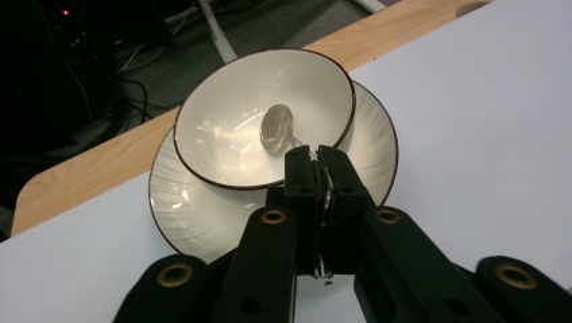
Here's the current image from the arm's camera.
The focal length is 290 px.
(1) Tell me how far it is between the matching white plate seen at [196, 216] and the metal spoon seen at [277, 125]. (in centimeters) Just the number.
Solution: 8.9
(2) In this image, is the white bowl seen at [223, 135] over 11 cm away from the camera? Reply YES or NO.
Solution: YES
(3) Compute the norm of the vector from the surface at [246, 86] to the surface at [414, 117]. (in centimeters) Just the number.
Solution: 13.9
